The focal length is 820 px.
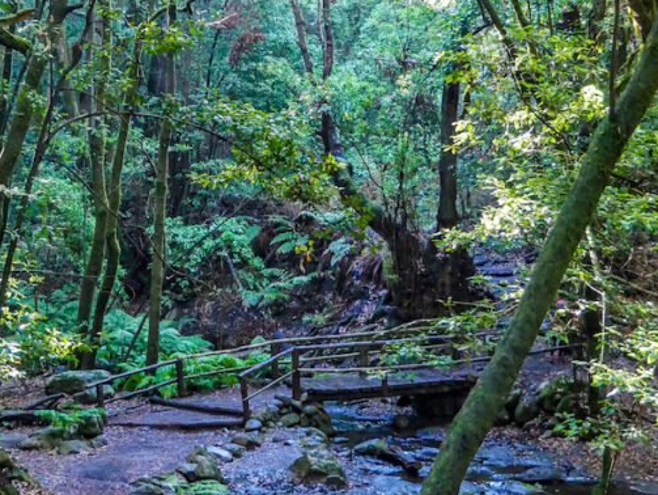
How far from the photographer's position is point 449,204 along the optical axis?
18951 millimetres

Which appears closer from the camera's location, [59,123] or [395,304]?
[59,123]

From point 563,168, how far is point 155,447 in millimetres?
7337

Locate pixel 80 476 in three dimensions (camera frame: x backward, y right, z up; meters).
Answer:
(-11.19, -3.37, -3.07)

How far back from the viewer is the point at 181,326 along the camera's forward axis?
22255mm

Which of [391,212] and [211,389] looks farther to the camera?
[391,212]

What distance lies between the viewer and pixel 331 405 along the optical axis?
1754cm

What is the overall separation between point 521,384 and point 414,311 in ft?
11.5

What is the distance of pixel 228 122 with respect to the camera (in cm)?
821

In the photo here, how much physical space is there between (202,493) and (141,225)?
15.0 m

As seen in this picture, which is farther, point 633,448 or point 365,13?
point 365,13

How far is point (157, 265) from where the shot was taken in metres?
16.5

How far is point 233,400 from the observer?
15793 millimetres

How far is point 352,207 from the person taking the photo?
8.38 metres

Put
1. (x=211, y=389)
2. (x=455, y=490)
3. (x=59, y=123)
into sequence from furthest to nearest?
1. (x=211, y=389)
2. (x=59, y=123)
3. (x=455, y=490)

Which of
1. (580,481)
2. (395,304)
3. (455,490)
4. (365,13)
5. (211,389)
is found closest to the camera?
(455,490)

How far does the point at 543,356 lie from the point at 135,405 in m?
9.11

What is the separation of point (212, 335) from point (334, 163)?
51.6 ft

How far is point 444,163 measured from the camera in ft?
61.6

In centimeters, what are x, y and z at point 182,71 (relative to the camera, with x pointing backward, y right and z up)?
(-2845, -519, 623)

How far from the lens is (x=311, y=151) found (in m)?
8.49

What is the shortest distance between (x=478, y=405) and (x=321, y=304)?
58.4 ft

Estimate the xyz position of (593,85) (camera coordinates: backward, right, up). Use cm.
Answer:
(-913, 291, 180)
